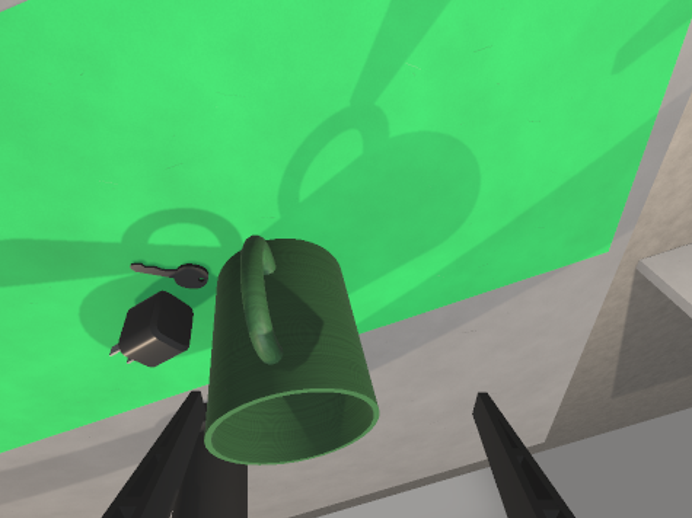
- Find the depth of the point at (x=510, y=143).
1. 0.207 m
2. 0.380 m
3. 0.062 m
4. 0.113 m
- 1
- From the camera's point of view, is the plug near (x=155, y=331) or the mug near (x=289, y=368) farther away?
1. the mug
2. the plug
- 2
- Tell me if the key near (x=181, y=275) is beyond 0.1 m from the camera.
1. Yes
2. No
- 1
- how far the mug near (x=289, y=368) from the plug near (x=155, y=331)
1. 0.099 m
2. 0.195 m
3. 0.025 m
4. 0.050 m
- 1
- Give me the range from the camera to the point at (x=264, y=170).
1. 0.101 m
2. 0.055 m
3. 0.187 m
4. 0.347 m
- 3
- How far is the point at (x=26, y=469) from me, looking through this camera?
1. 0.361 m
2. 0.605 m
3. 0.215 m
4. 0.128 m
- 1
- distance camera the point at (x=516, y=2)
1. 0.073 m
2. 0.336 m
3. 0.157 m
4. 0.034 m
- 3
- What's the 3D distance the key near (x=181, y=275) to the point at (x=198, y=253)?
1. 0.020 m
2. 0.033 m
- 1
